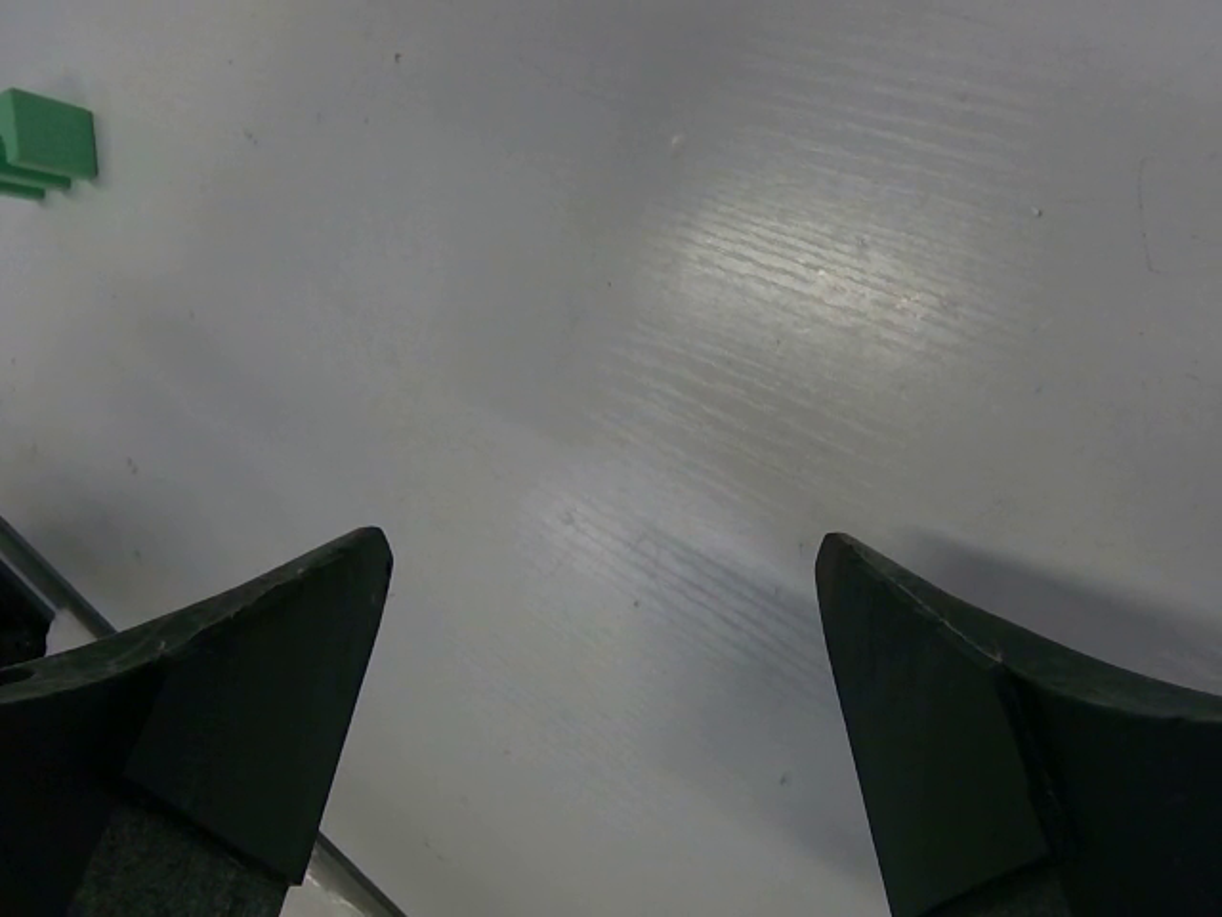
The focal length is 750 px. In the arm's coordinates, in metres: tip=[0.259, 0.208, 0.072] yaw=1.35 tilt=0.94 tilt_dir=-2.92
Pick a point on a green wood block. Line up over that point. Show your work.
Green wood block: at (44, 132)
Spot straight below the gripper: (716, 516)
Gap right in the picture ≈ -0.295 m
Gap up in the picture ≈ 0.146 m
Picture right, in the arm's axes = (cos(yaw), sin(yaw)) = (cos(1.35), sin(1.35)) = (0.219, 0.976)
Picture up, in the arm's axes = (-sin(yaw), cos(yaw)) = (-0.976, 0.219)
Move = gap right × picture right + gap up × picture up = -0.295 × (0.219, 0.976) + 0.146 × (-0.976, 0.219) = (-0.207, -0.256) m
New position = tip + move = (0.259, 0.208) + (-0.207, -0.256) = (0.052, -0.048) m
Length of the move = √((-0.207)² + (-0.256)²) = 0.329 m
Lined up before the move (within 0.02 m)? 0.329 ≥ 0.02, so no
